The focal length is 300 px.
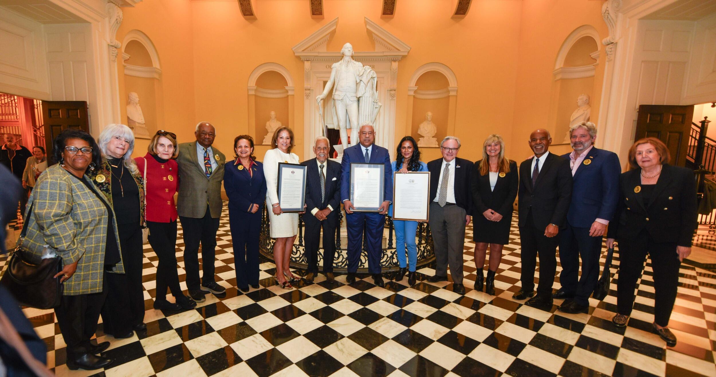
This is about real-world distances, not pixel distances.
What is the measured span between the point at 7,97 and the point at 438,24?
14508 mm

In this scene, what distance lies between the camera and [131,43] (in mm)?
7504

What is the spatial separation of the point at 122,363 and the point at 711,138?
1602cm

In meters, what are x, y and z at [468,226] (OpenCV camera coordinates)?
(2.64, 0.91, 7.09)

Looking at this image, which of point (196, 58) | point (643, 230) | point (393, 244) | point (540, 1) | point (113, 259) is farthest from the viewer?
point (196, 58)

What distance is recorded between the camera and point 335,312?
282 cm

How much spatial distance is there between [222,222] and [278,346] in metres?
5.20

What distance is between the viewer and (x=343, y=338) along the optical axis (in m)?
2.40

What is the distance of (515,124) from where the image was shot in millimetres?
9477

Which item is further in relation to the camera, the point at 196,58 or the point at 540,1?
the point at 196,58

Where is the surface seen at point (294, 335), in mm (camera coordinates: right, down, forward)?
(-518, 1204, 2432)

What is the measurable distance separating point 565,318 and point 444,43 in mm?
8975

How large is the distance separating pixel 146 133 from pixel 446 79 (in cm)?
913

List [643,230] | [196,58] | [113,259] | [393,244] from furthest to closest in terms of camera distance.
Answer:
1. [196,58]
2. [393,244]
3. [643,230]
4. [113,259]

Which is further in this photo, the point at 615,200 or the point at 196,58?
the point at 196,58

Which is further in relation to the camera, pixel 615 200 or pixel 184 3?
pixel 184 3

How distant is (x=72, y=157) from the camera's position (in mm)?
1815

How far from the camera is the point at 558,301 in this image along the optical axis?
315cm

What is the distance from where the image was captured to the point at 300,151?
33.2 feet

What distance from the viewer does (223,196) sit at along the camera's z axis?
1020 centimetres

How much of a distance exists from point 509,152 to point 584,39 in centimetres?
357

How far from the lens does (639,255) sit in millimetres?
2504

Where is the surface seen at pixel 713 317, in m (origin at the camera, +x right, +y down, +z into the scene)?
(3.47, 1.26, 2.90)
